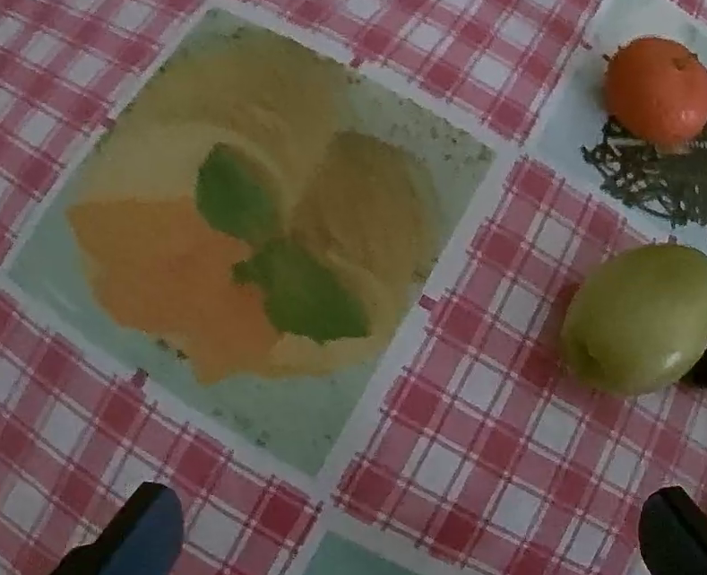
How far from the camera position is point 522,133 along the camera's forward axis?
0.565 feet

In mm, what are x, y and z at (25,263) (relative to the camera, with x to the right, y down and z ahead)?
(-102, -9, 149)

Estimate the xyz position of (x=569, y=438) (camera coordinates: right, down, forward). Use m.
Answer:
(0.063, 0.044, 0.148)

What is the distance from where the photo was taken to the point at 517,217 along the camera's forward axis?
0.164m

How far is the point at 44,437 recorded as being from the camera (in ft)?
0.447

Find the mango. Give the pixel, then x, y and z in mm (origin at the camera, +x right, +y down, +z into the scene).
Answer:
(642, 317), at (72, 7, 124)

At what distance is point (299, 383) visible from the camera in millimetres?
147

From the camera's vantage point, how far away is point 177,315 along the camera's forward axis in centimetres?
14.9

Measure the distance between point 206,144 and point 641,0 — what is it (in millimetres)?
192

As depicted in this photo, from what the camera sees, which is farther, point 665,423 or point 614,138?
point 614,138

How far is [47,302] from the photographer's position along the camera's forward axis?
147 mm

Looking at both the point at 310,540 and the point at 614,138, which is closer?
the point at 310,540

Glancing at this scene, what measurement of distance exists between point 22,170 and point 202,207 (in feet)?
0.221

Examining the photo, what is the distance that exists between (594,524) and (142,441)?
0.435 feet

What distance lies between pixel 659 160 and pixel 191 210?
0.529 feet

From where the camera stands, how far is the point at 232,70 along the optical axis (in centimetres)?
17.0

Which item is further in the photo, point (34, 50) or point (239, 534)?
point (34, 50)

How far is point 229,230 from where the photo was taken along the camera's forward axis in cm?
15.6
